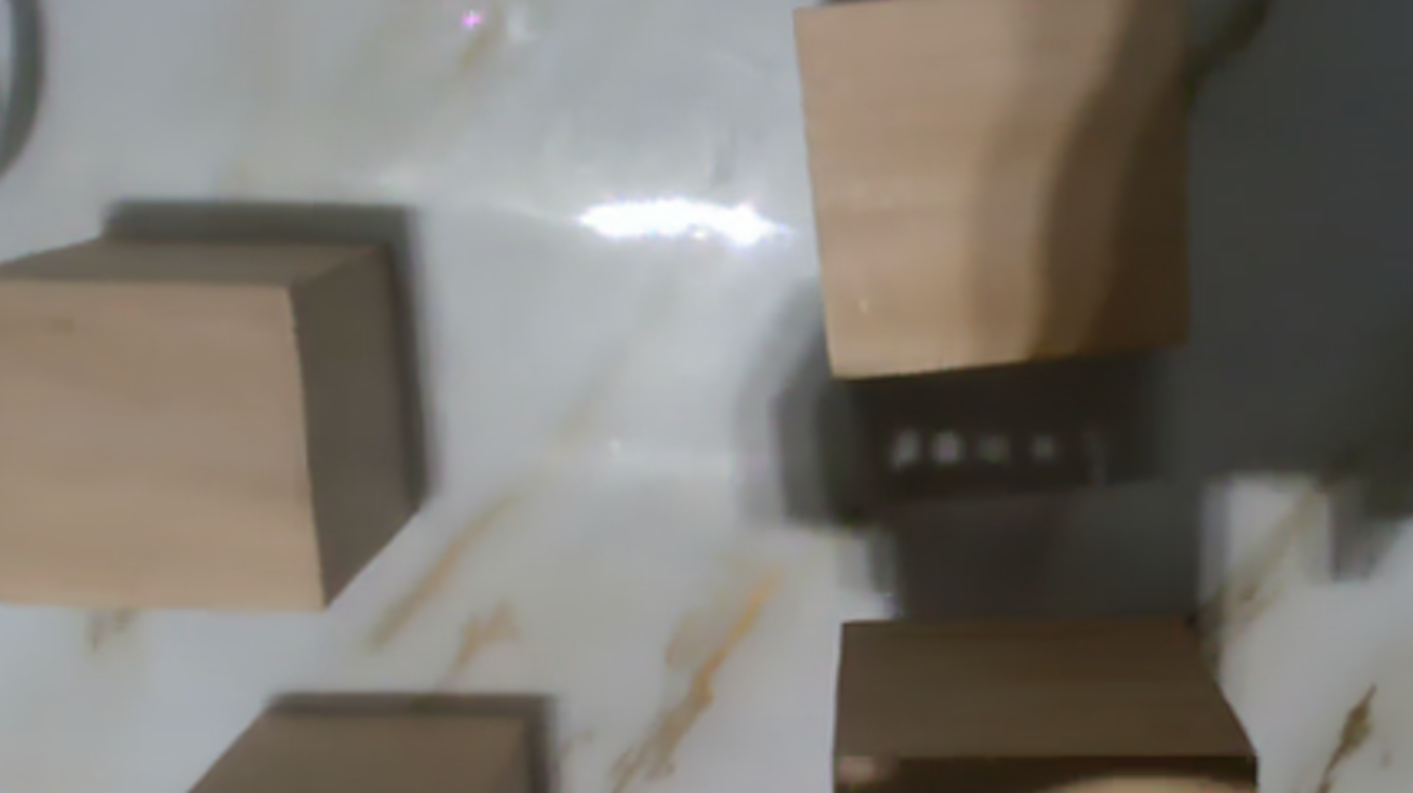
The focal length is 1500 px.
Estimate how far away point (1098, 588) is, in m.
0.325
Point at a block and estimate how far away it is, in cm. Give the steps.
Location: (988, 91)
Endpoints: (815, 190), (1183, 153)
Span in pixels = √((1183 - 815)² + (190 - 153)²) = 370 px
Real span ≈ 5.9 cm
Depth = focal length · real span / span in pixels = 1500 · 5.9 / 370 = 23.9 cm
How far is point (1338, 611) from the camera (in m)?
0.325
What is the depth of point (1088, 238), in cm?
24.6
